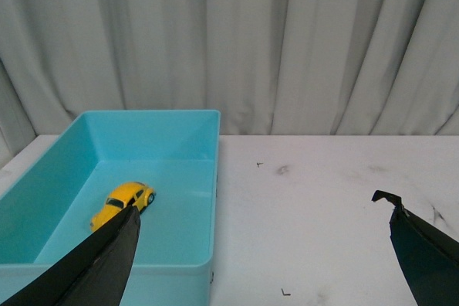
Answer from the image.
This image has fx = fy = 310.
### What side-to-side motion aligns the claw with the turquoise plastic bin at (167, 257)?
left: 9 centimeters

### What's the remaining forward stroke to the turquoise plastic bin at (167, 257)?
19 centimeters

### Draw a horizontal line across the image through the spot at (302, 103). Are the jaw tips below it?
yes

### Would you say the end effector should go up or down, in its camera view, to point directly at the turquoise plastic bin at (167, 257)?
down

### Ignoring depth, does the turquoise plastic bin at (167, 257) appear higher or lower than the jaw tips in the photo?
lower

